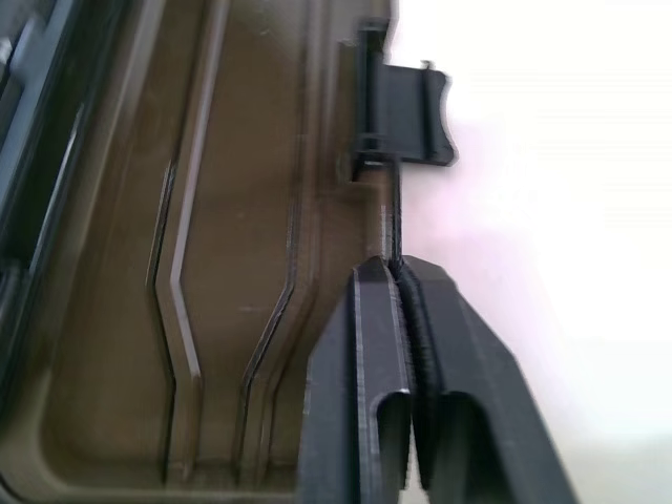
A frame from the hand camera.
Q1. How much is the distance from the surface at (230,414) to the latch at (398,269) (centimeters)?
A1. About 4.7 cm

Q2. How far off is the latch at (398,269) from whoever took this picture (centimeters)?
A2. About 8.8 cm

Q3. Which of the surface at (87,236) or the surface at (227,68) is the shorter distance from the camera?
A3. The surface at (87,236)

Q4. Camera-to-surface at (230,414) range (centimeters)?
A4. About 8.6 cm

Q5. At what distance from the camera does the surface at (67,173) appear (centimeters)?
A5. About 9.9 cm

Q6. If I'm looking through this camera, how far away is the surface at (215,292) (centimeters)?
A6. About 9.5 cm

Q7. From where this photo was taken, how far away is the surface at (235,42) (centimeters)?
A7. About 12.4 cm

Q8. How far from the surface at (227,68) is the surface at (235,42) (centimeters)?
A8. About 1.1 cm

